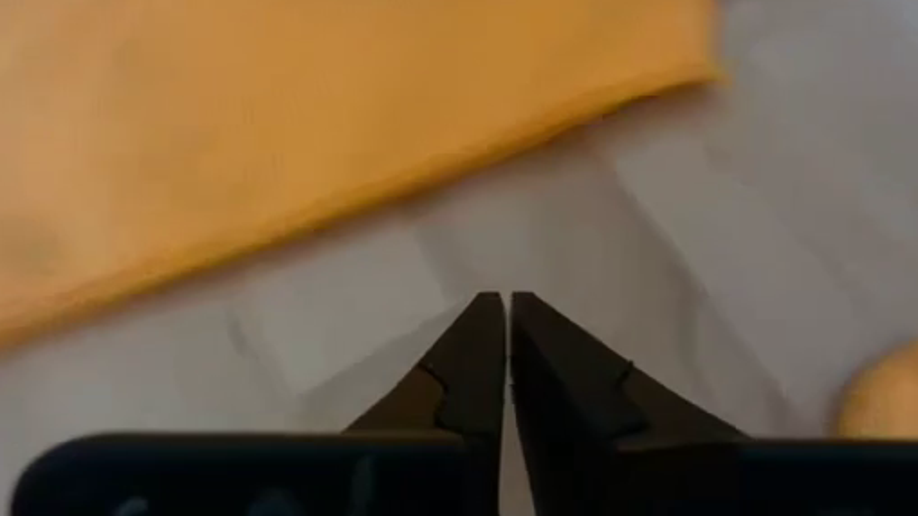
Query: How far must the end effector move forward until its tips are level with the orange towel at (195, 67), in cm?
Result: about 6.9 centimetres
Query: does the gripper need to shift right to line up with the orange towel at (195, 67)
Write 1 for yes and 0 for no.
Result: 0
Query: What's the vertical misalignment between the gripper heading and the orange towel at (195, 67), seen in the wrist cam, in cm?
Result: up 4.1 centimetres
